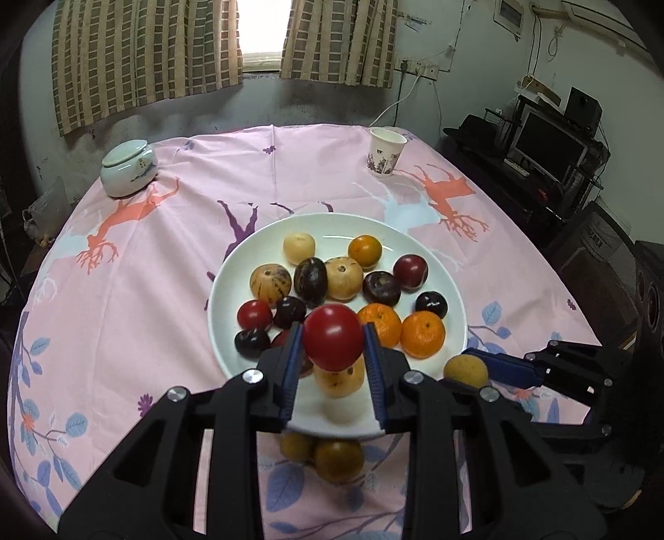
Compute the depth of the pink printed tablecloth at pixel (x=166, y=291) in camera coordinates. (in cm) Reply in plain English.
Around 25.0 cm.
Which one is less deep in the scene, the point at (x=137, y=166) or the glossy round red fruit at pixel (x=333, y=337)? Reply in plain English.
The glossy round red fruit at pixel (x=333, y=337) is the nearer one.
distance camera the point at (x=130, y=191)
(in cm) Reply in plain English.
I'd estimate 36.7 cm.
